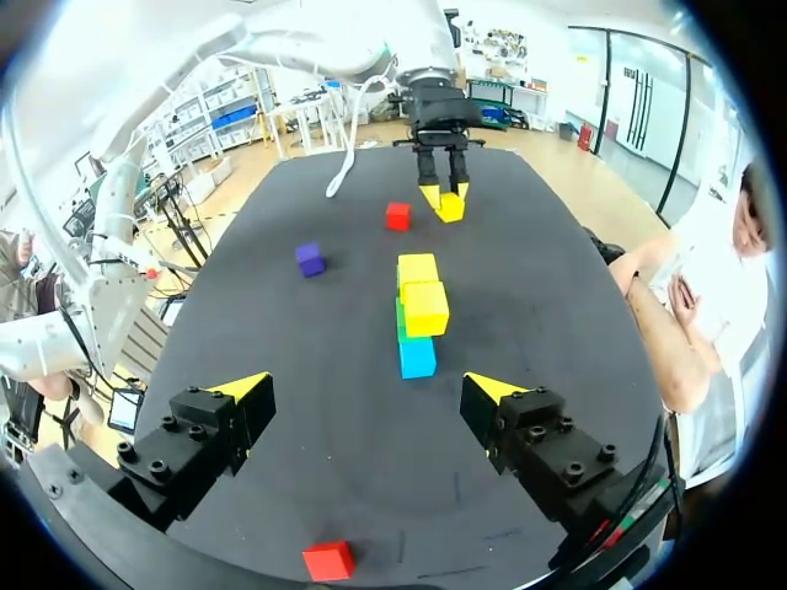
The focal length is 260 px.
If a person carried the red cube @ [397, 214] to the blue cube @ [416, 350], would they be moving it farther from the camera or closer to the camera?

closer

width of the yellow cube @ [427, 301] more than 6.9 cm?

no

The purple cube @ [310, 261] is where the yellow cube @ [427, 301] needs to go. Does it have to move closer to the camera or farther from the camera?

farther

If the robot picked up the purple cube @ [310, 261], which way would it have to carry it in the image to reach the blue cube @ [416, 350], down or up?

down

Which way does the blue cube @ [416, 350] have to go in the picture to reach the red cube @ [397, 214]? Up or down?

up

